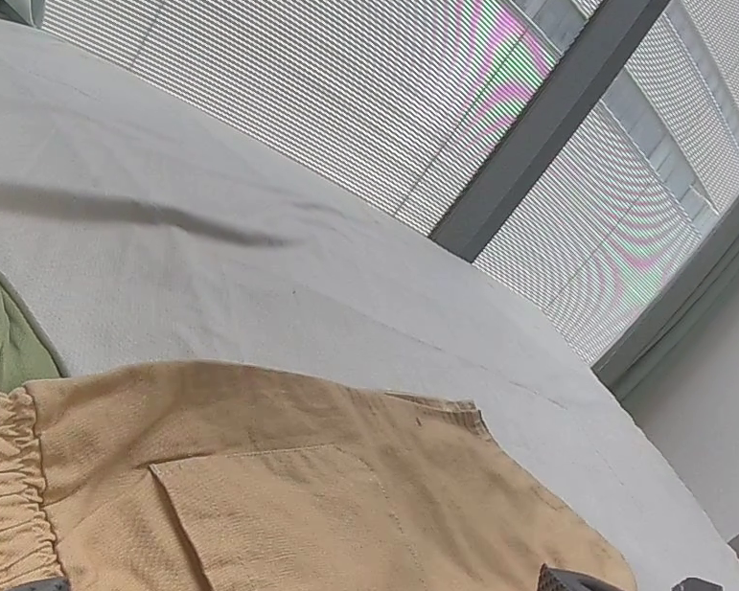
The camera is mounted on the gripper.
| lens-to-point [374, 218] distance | 112.7 centimetres |
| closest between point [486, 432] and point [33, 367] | point [33, 367] |
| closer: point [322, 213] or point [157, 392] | point [157, 392] |
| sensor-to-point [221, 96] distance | 107.1 centimetres |
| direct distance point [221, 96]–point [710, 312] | 190.7 centimetres |
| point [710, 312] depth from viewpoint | 179.5 centimetres |
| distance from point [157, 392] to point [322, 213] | 67.9 centimetres |
